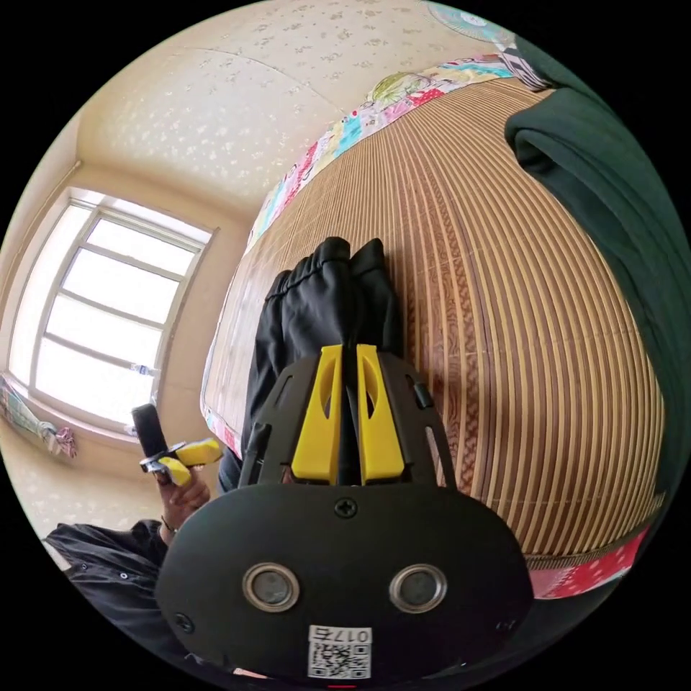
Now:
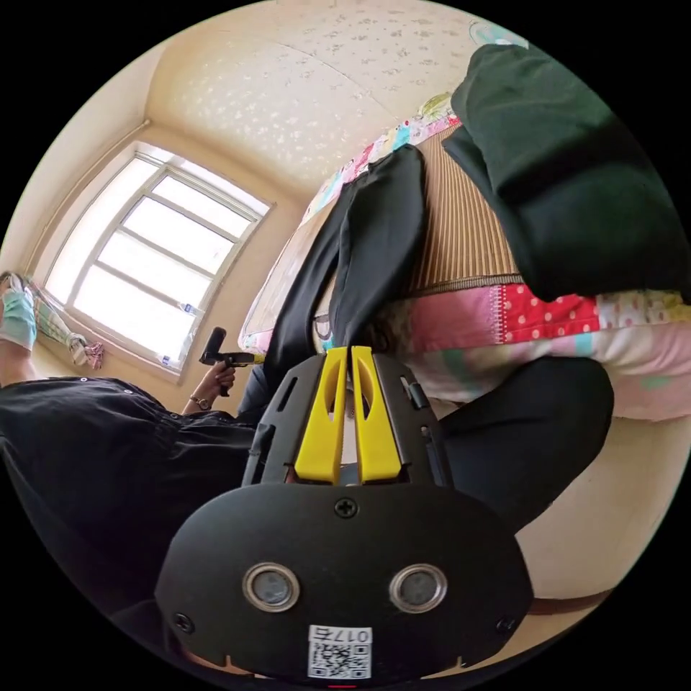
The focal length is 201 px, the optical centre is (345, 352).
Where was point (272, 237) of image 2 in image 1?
[219, 268]
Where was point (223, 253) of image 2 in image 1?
[169, 296]
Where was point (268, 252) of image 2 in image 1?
[217, 287]
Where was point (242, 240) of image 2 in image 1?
[187, 277]
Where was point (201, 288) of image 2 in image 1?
[153, 344]
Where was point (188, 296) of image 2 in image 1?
[141, 356]
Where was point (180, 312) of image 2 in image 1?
[137, 376]
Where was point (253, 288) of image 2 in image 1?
[208, 332]
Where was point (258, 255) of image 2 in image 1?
[206, 293]
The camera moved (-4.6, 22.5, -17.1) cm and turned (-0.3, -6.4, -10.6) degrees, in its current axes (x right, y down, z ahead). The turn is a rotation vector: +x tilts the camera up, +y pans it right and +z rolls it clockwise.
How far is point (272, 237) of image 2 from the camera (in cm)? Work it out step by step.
Same point in image 1: (219, 268)
Lens distortion: too large to triangulate
Depth ≈ 165.9 cm
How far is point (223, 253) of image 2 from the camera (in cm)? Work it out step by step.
Same point in image 1: (169, 296)
Lens distortion: too large to triangulate
Depth ≈ 157.4 cm
